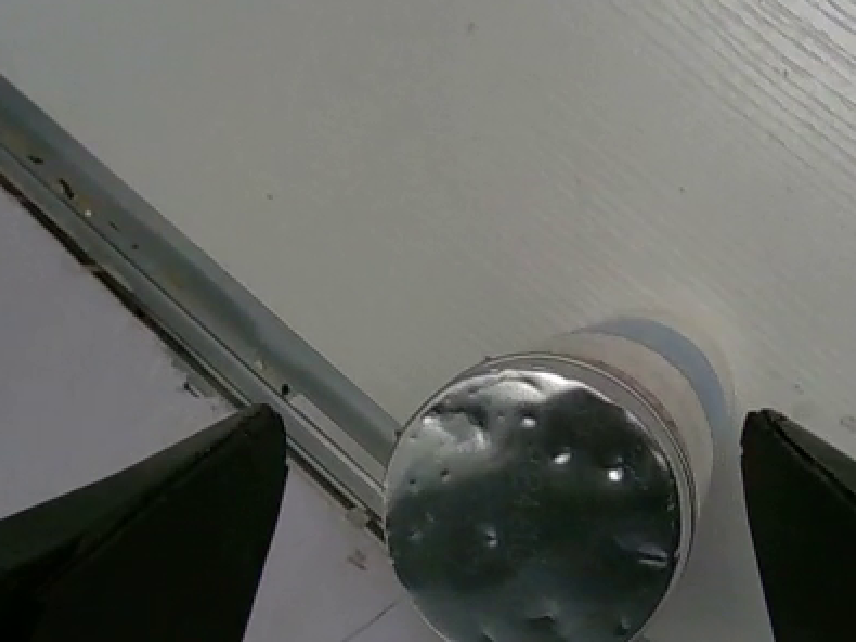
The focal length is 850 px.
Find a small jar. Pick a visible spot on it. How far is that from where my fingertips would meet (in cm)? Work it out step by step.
Where the fingertips would meet: at (513, 424), depth ≈ 14.9 cm
Small jar: at (551, 478), depth ≈ 14.9 cm
Ahead = object depth - fingertip depth = 14.9 - 14.9 = 0.0 cm
Right of the fingertips ≈ 0.7 cm
Down from the fingertips ≈ 0.9 cm
Distance = sqrt(ahead^2 + right^2 + down^2) = sqrt(0.0^2 + 0.7^2 + 0.9^2) = 1.1 cm
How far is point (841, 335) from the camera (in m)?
0.278
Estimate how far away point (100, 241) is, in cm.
35.1
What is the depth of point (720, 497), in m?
0.293
